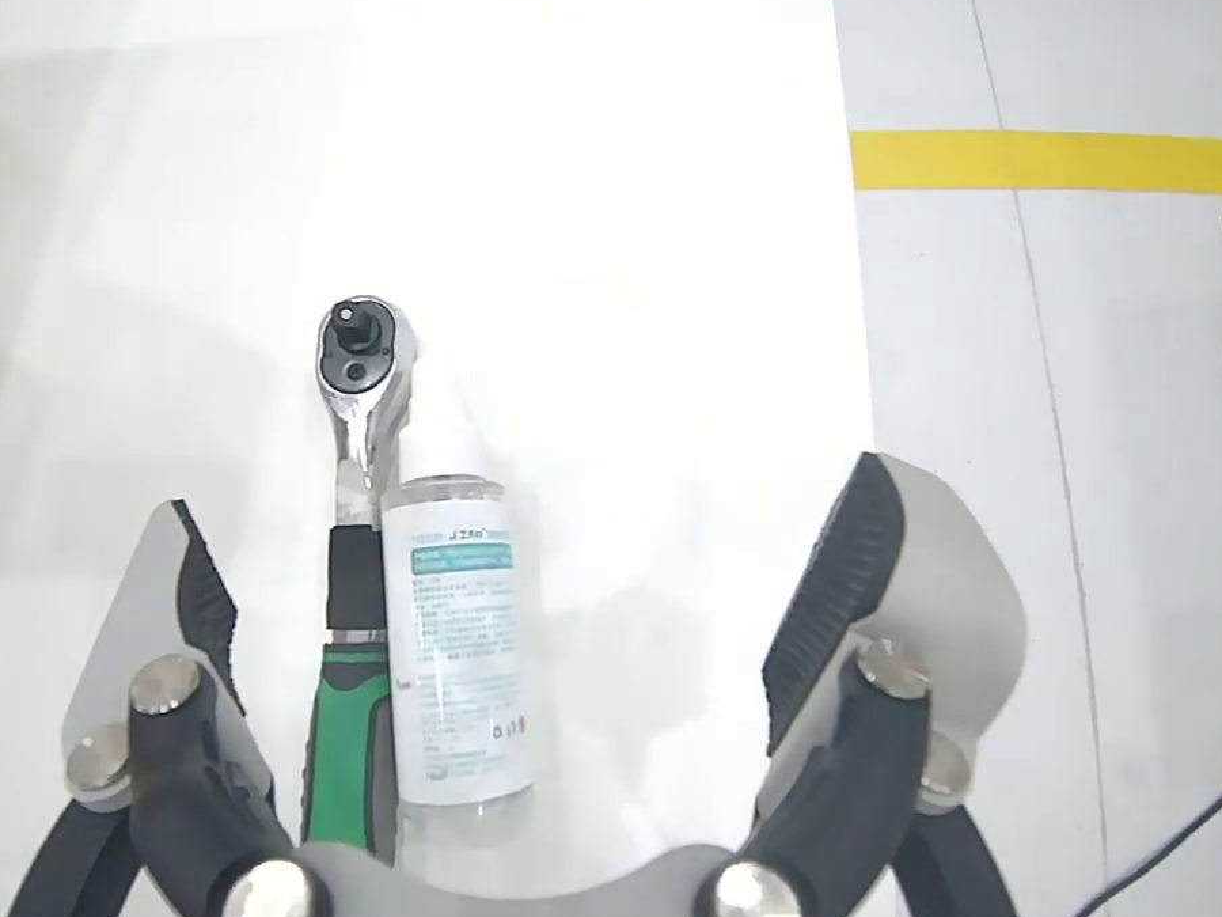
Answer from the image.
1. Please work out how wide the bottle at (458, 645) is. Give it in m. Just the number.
0.036
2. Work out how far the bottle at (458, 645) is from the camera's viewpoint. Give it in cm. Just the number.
18.6
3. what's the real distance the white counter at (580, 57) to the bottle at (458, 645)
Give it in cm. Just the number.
23.2
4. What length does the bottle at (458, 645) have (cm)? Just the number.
15.9
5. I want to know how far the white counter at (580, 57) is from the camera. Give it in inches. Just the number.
10.6
